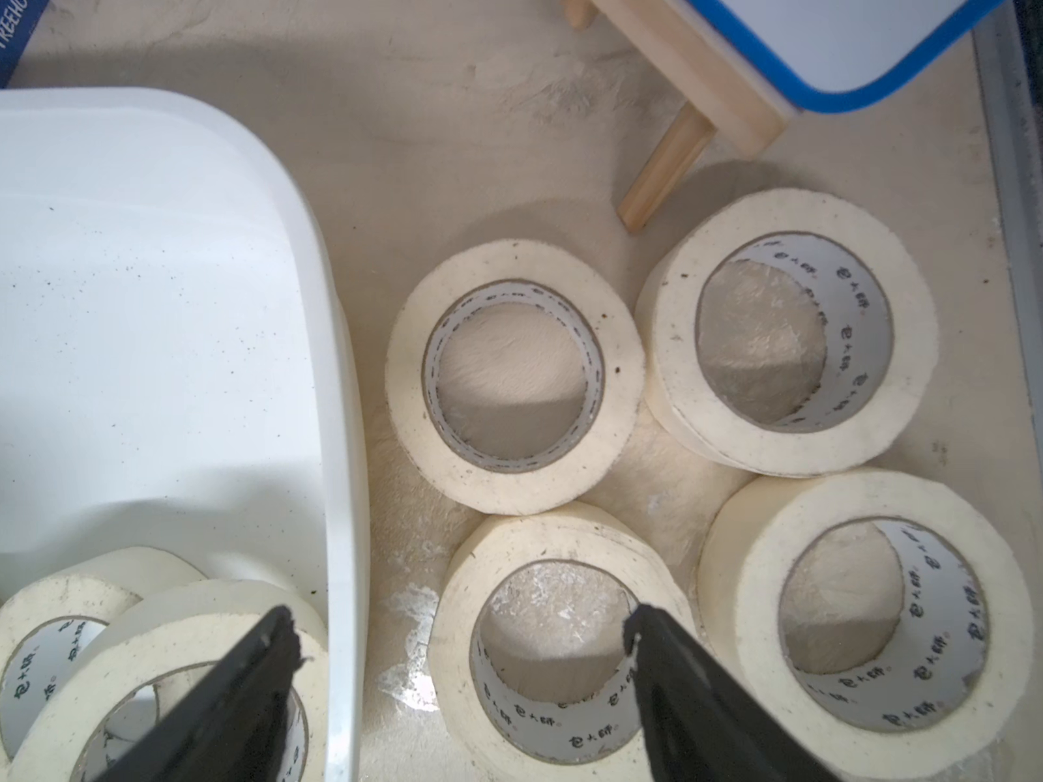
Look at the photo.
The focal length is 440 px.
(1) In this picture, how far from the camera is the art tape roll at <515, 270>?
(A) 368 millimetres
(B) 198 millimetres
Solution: (B)
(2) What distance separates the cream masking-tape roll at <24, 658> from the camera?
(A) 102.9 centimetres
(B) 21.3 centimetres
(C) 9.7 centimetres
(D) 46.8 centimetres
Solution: (B)
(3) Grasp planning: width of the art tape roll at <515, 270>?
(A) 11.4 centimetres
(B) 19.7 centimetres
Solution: (A)
